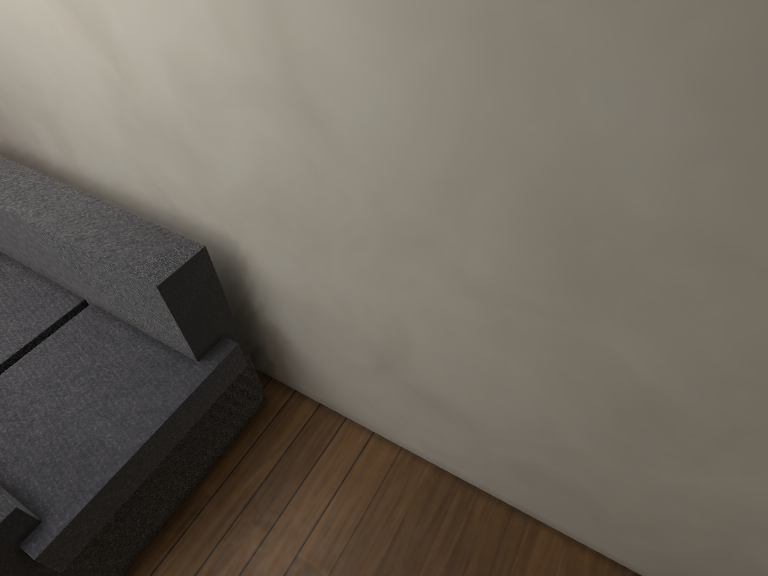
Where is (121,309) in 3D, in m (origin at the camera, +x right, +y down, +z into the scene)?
(-0.945, 0.077, 1.731)

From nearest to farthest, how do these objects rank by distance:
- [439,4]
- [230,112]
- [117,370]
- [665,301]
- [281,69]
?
[439,4] < [665,301] < [281,69] < [230,112] < [117,370]

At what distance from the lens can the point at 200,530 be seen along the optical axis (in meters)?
1.833

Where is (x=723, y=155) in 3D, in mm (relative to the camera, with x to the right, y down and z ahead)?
(494, -193, 700)

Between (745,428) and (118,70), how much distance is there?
175.5cm

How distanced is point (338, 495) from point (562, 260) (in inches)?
54.92

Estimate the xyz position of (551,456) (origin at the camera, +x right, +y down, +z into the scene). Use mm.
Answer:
(516, 519, 1481)

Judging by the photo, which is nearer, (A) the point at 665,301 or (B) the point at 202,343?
(A) the point at 665,301

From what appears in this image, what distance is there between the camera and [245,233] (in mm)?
1533

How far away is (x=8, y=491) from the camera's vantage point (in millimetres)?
1393

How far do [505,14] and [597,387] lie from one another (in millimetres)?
858

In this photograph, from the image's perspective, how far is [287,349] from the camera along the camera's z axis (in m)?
1.972

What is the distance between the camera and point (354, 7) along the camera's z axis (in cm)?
83.9

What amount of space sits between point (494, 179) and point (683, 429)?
0.743 m

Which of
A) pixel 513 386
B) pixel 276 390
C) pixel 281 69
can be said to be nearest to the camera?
pixel 281 69

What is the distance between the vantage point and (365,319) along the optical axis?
1.506 metres

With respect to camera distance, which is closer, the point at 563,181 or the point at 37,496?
the point at 563,181

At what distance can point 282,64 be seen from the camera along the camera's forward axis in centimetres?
100.4

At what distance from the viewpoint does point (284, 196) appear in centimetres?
130.0

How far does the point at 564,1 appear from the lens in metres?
0.674

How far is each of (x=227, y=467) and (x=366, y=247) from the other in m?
1.274

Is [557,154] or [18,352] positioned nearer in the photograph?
[557,154]

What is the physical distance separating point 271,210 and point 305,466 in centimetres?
114.1
